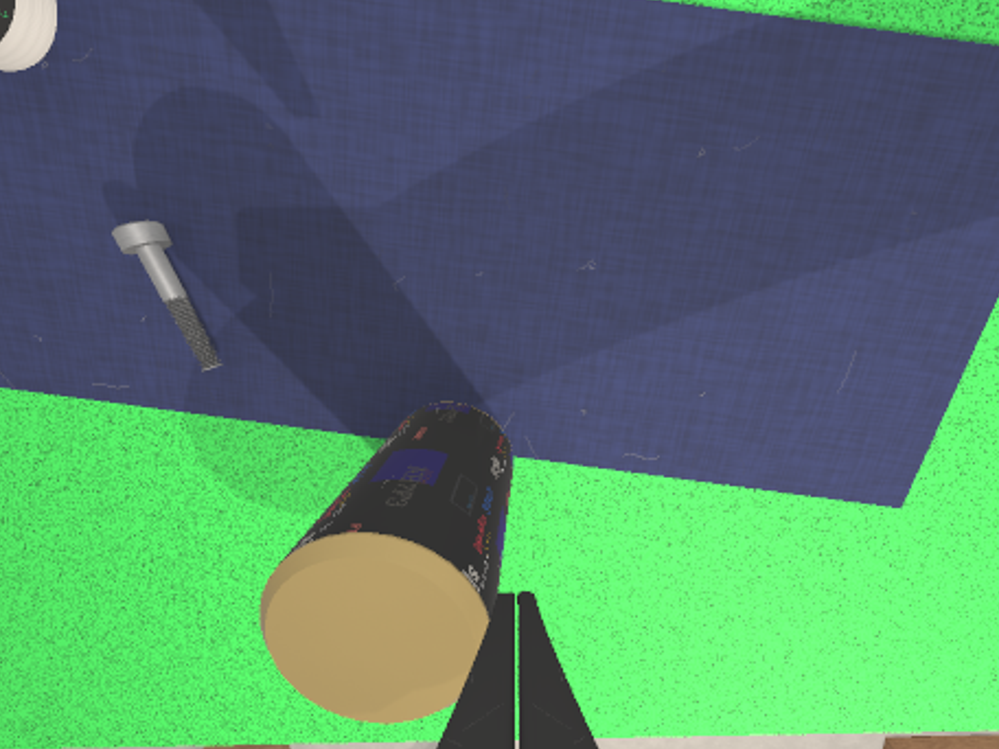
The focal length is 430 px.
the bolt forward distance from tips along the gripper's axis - 11.8 cm
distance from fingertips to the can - 3.1 cm
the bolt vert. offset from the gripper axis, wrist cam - Up by 7.3 cm
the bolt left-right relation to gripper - Left
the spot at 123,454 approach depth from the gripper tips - 13.8 cm
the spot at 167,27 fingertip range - 26.1 cm
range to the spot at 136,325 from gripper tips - 23.9 cm
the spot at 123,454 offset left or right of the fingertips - Left by 22.1 cm
